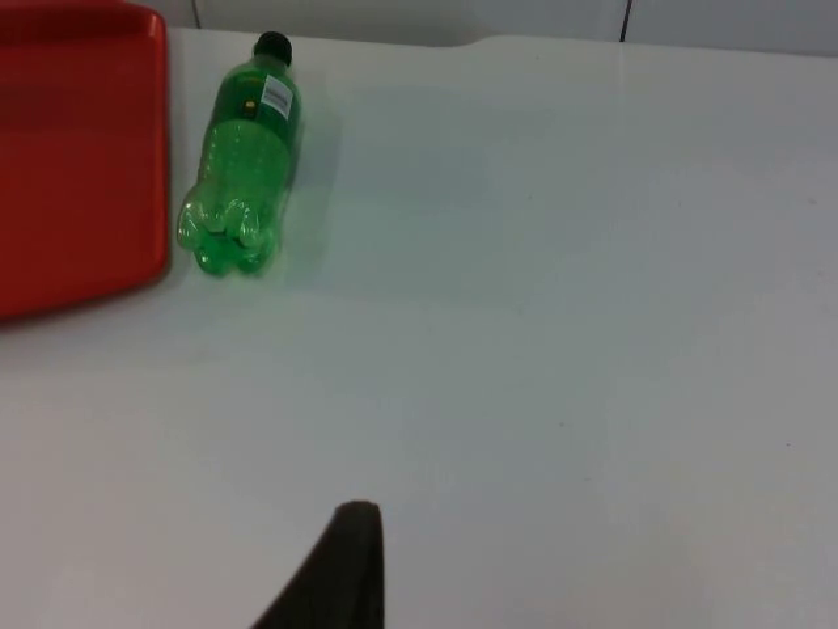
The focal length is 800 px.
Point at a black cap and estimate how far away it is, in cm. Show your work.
Pixel: (273, 47)
Endpoints: (258, 40), (291, 51)
Apparent size = √((291 − 258)² + (51 − 40)²) = 35 px
True size ≈ 2.7 cm
Depth = focal length × true size / apparent size = 800 × 2.7 / 35 = 61.7 cm
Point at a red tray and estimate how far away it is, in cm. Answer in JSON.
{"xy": [66, 171], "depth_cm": 59.5}
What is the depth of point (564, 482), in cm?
42.5
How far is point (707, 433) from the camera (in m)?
0.444
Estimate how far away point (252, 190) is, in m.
0.507
